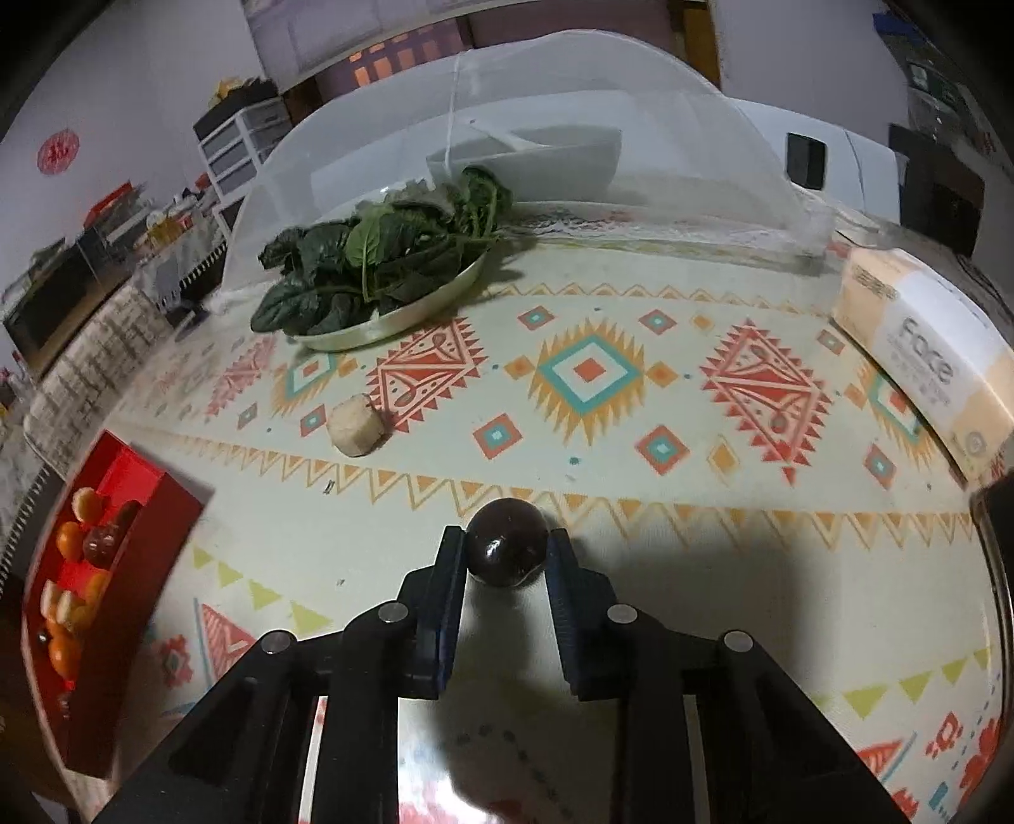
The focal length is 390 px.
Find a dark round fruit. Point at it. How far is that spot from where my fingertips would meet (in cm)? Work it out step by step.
Where the fingertips would meet: at (504, 544), depth ≈ 12.9 cm
Dark round fruit: at (505, 536), depth ≈ 11.5 cm
Ahead = object depth - fingertip depth = 11.5 - 12.9 = -1.4 cm
Right of the fingertips ≈ 0.0 cm
Down from the fingertips ≈ -0.7 cm
Distance = sqrt(ahead^2 + right^2 + down^2) = sqrt((-1.4)^2 + 0.0^2 + (-0.7)^2) = 1.6 cm
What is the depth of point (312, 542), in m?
0.154
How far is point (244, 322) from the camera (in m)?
0.344
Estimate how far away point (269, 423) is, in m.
0.215
